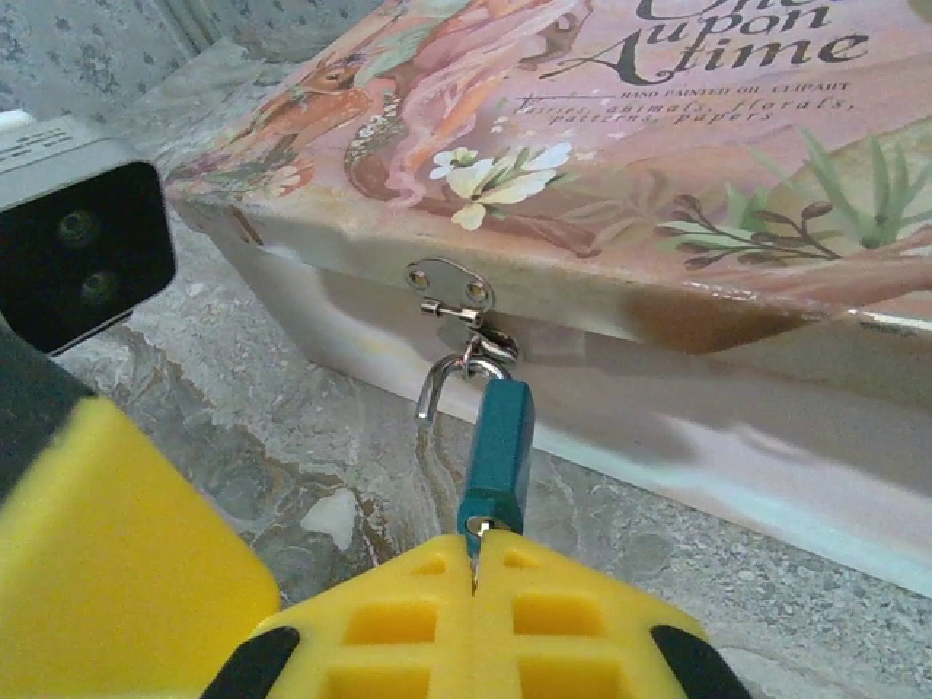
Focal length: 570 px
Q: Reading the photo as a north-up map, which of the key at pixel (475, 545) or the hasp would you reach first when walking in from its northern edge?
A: the hasp
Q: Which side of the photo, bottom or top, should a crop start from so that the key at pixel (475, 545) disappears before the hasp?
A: bottom
